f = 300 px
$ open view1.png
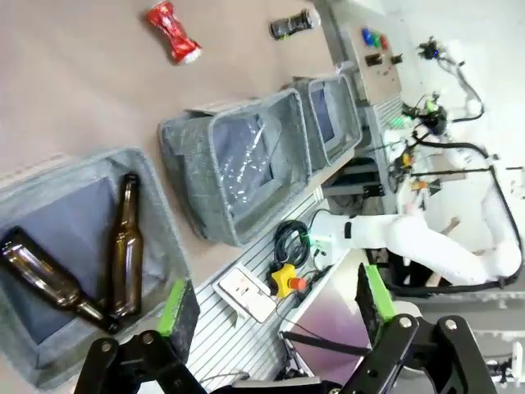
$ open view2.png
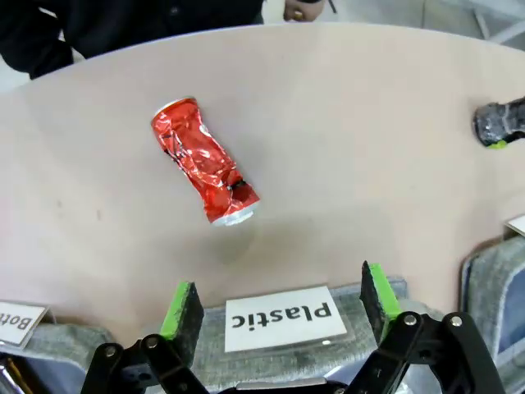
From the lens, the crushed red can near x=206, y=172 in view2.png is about 26.3 centimeters away.
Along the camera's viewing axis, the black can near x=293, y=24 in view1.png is 66.0 centimeters out.
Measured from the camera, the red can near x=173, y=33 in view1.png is 43.1 centimeters away.
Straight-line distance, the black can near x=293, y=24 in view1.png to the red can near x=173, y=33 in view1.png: 36.3 centimeters.
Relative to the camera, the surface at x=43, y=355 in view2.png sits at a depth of 21.5 centimeters.
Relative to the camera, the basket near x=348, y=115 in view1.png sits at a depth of 91.0 centimeters.
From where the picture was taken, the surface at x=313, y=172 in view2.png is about 30.8 centimeters away.
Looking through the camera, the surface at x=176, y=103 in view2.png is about 24.9 centimeters away.
